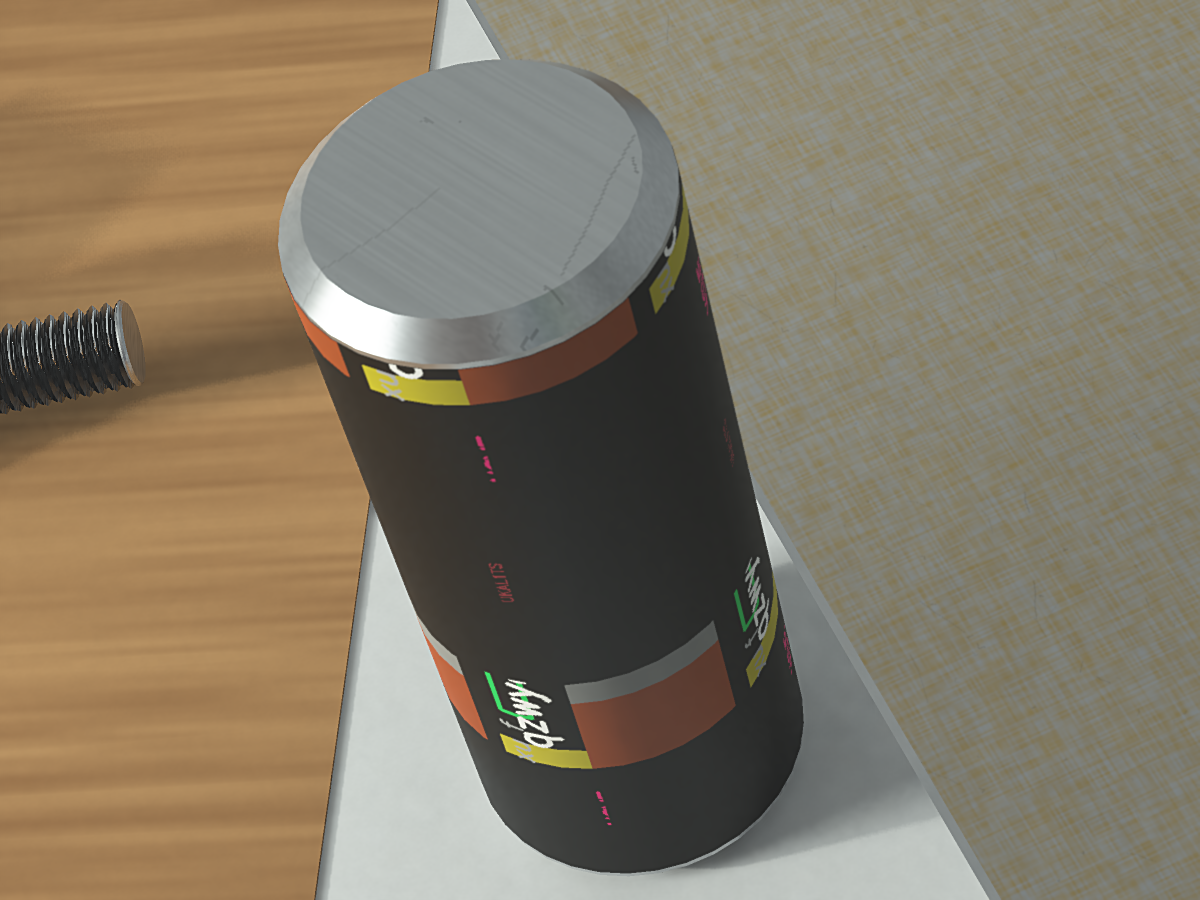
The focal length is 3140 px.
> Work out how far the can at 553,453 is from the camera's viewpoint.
approx. 40.5 cm
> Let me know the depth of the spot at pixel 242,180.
approx. 60.2 cm
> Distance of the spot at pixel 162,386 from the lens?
approx. 57.2 cm
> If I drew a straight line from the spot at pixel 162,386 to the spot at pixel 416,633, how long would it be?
approx. 7.8 cm
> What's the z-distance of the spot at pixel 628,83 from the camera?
approx. 195.0 cm
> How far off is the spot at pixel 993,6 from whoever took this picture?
approx. 193.4 cm
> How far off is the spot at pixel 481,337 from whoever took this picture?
approx. 38.9 cm
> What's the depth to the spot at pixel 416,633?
approx. 52.8 cm
